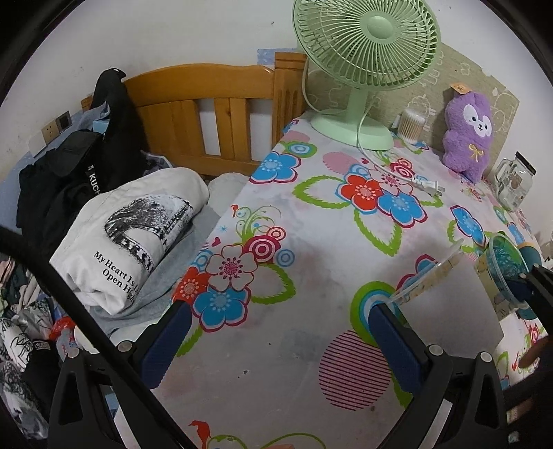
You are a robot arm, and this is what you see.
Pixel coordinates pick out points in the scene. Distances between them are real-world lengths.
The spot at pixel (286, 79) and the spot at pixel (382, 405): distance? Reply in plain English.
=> roughly 54.2 cm
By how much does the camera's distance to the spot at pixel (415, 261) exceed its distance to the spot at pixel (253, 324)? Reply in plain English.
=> The spot at pixel (415, 261) is farther by 4.0 cm.
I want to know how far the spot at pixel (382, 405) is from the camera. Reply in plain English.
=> Looks like 10.4 cm.
